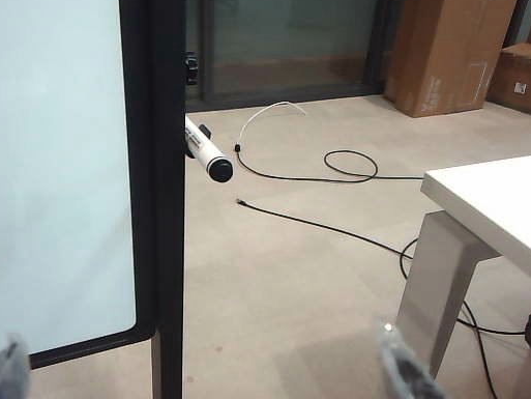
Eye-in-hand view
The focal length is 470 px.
1. Is the pen at (206, 152) within 2.9 cm of the gripper's line of approach? Write 1 for yes and 0 for no.
0
2. Relative to the gripper, how far over to the left or right is the whiteboard at (12, 125) in centimetres?
13.3 to the left
3. How far ahead of the fingertips, along the gripper's axis, is the whiteboard at (12, 125) in centimetres? Leave out the unit.
18.7
